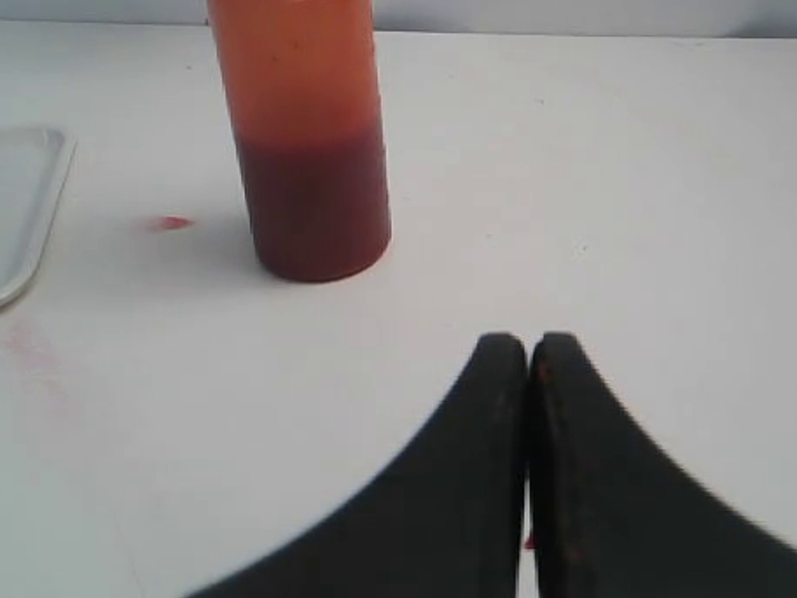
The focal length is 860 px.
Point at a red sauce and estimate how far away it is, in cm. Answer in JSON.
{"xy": [315, 198], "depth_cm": 41.7}
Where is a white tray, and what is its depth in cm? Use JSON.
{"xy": [13, 172], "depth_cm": 52.1}
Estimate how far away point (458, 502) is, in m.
0.074
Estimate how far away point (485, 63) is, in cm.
68.2
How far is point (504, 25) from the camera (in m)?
0.738
